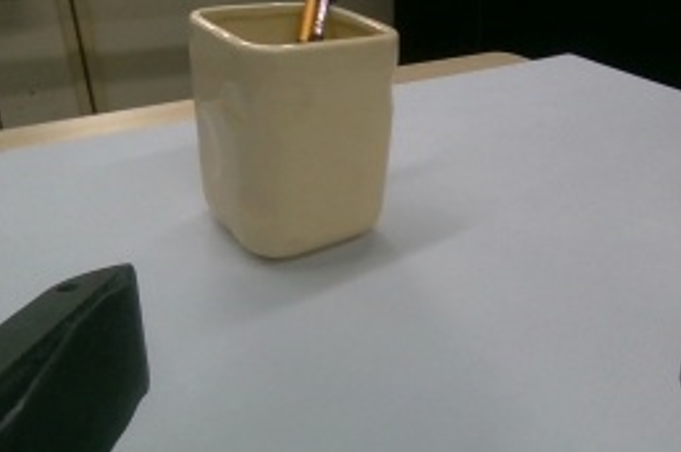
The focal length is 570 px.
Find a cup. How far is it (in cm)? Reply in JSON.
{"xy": [293, 98], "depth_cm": 24.0}
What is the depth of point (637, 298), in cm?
28.5
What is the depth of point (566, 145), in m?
0.44
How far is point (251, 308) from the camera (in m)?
0.26
